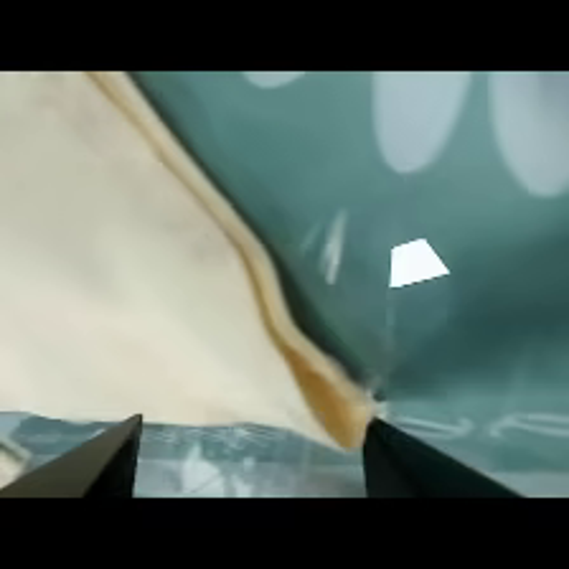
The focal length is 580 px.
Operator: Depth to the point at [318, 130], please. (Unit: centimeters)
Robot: About 12.0 cm.
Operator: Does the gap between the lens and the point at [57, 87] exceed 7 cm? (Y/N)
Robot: Y
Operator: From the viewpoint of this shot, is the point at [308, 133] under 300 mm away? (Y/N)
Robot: Y
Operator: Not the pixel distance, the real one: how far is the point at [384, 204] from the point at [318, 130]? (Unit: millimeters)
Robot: About 22 mm, straight-line.
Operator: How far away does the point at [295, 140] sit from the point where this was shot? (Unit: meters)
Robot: I'd estimate 0.124 m.
